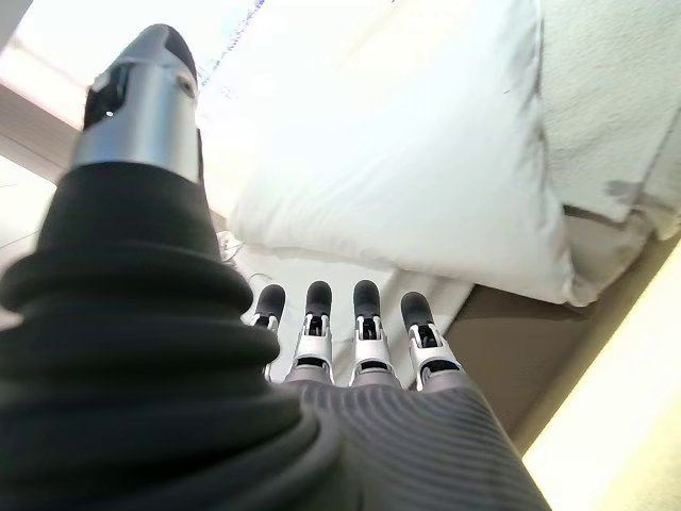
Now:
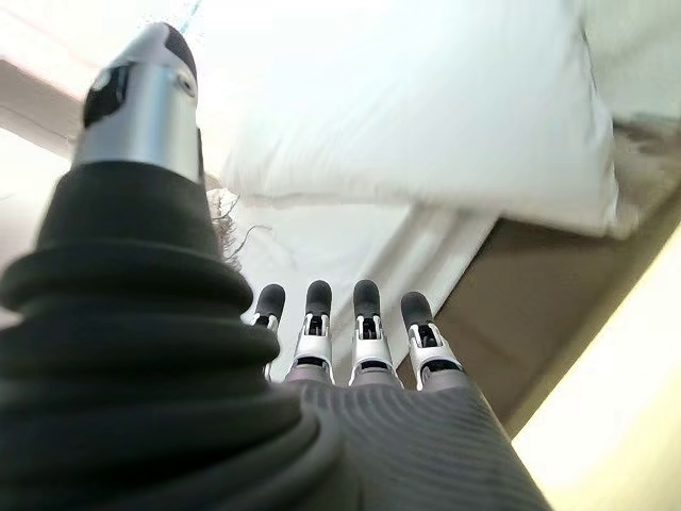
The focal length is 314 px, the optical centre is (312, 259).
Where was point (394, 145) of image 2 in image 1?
[379, 217]
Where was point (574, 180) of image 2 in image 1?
[532, 259]
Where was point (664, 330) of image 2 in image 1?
[633, 396]
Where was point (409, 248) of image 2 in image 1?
[393, 308]
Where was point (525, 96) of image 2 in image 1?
[487, 186]
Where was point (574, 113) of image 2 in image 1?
[529, 203]
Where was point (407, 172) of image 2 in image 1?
[389, 242]
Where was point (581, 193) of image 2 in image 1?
[539, 270]
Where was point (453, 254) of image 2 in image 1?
[435, 315]
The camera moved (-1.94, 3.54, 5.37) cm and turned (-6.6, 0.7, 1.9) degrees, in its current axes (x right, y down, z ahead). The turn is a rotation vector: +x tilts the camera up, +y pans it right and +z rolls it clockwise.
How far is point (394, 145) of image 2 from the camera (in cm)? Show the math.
Same point in image 1: (379, 217)
Lens distortion: small
Without the rotation = (379, 217) rotated by (6.6, -0.7, -1.9) degrees = (374, 177)
Parallax in y = 177 - 145 = 32 px
Pixels from centre = 177 - 259 = -82 px
Depth = (focal length * move down - pixels from centre * move ahead) / parallax = (314 * 3.54 - (-82) * 5.37) / 32 = (1111.56 - (-440.34)) / 32 = 1551.9 / 32 = 48.5 cm
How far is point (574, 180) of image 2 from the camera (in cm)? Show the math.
Same point in image 1: (532, 259)
Lens distortion: small
Without the rotation = (532, 259) rotated by (6.6, -0.7, -1.9) degrees = (527, 216)
Parallax in x = 527 - 574 = -47 px
Pixels from centre = 527 - 312 = 215 px
Depth = (focal length * move right - pixels from centre * move ahead) / parallax = (314 * (-1.94) - 215 * 5.37) / (-47) = (-609.16 - 1154.55) / (-47) = -1763.71 / (-47) = 37.5 cm
